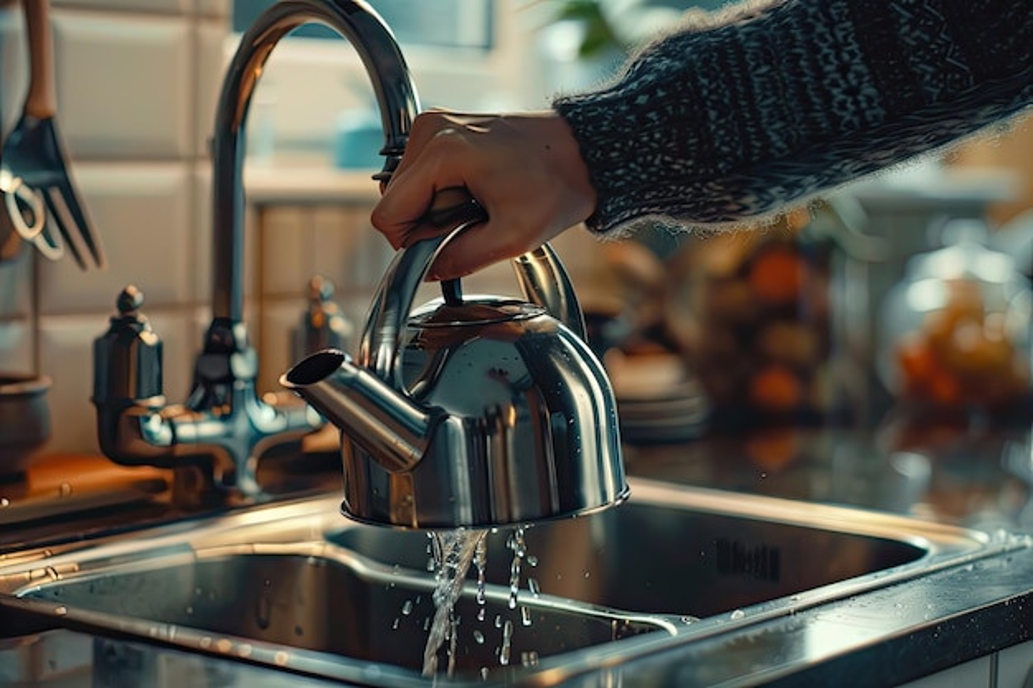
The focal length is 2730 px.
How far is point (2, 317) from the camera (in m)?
2.46
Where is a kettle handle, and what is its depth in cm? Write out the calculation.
Location: (416, 266)
Edges: (370, 311), (558, 256)
Size in pixels = sqrt((558 - 370)^2 + (311 - 256)^2) = 196 px
True size ≈ 12.9 cm
Depth = focal length * true size / size in pixels = 2730 * 12.9 / 196 = 179.7 cm
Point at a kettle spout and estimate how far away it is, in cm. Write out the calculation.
Location: (363, 408)
Edges: (297, 363), (424, 452)
Size in pixels = sqrt((424 - 297)^2 + (452 - 363)^2) = 155 px
True size ≈ 10.1 cm
Depth = focal length * true size / size in pixels = 2730 * 10.1 / 155 = 177.9 cm
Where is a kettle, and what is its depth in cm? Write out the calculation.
Location: (469, 403)
Edges: (294, 367), (617, 433)
Size in pixels = sqrt((617 - 294)^2 + (433 - 367)^2) = 330 px
True size ≈ 22.0 cm
Depth = focal length * true size / size in pixels = 2730 * 22.0 / 330 = 182.0 cm
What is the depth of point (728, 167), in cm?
193.3
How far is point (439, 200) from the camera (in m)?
1.85
